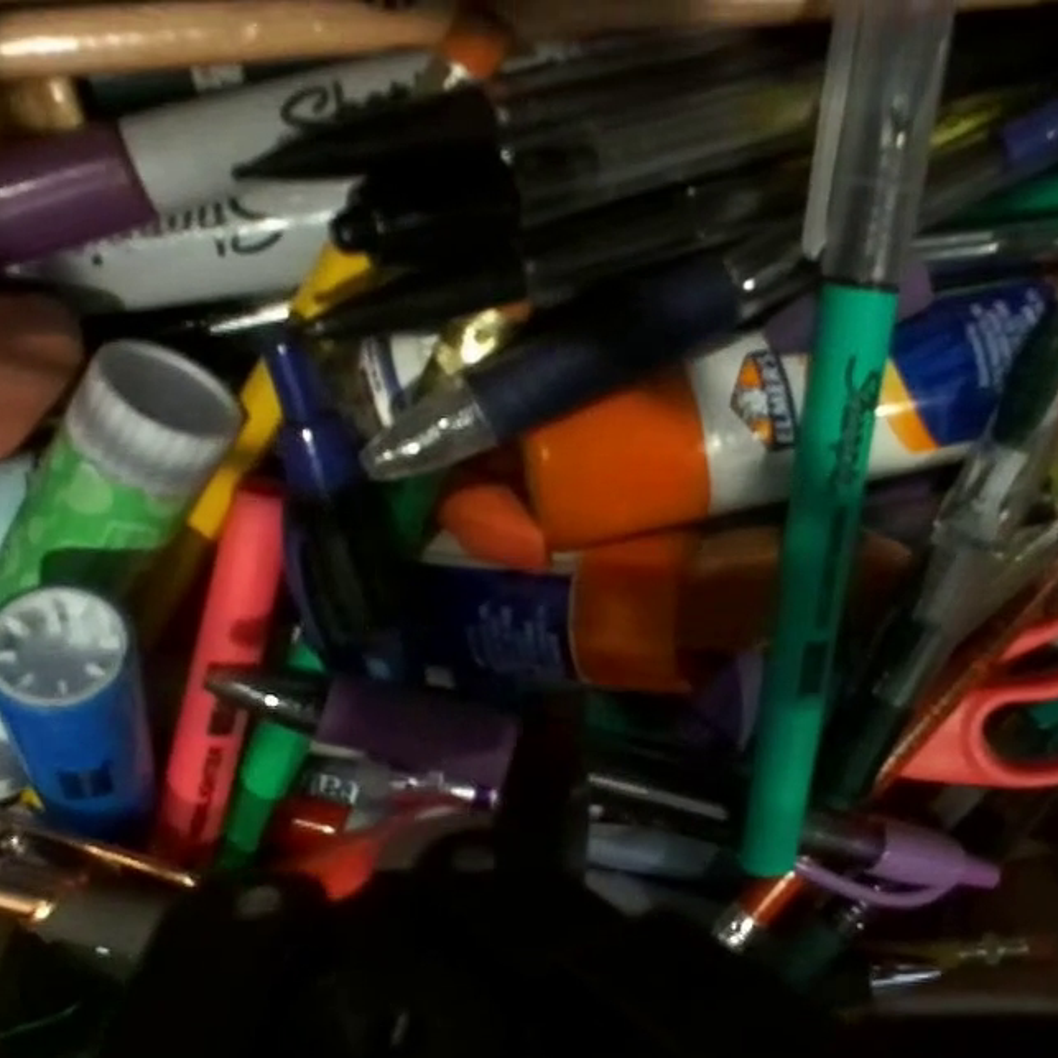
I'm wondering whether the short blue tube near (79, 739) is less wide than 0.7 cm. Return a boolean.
False

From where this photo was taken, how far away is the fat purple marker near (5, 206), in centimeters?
About 14.6 cm.

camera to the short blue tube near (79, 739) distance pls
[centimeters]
Close to 15.6 cm.

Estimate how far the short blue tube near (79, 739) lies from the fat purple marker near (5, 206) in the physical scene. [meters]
Estimated: 0.067 m.

